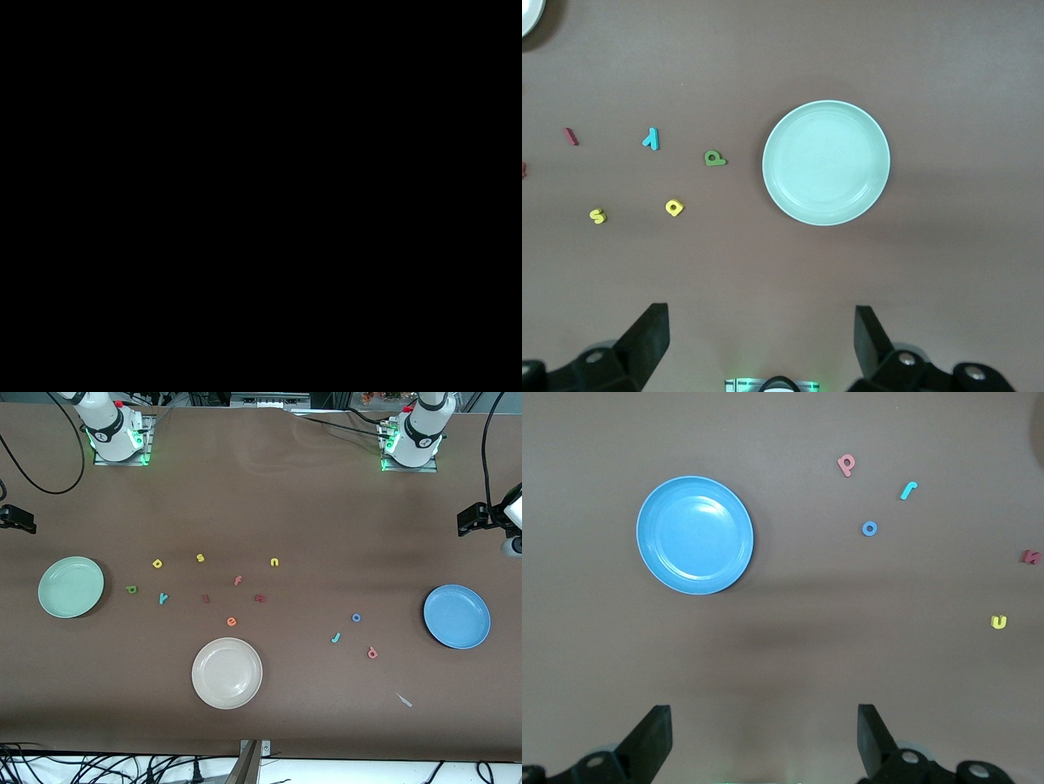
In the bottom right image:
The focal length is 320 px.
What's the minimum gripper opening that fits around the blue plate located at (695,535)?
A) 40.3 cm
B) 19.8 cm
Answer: B
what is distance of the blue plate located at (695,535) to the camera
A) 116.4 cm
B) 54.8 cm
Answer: B
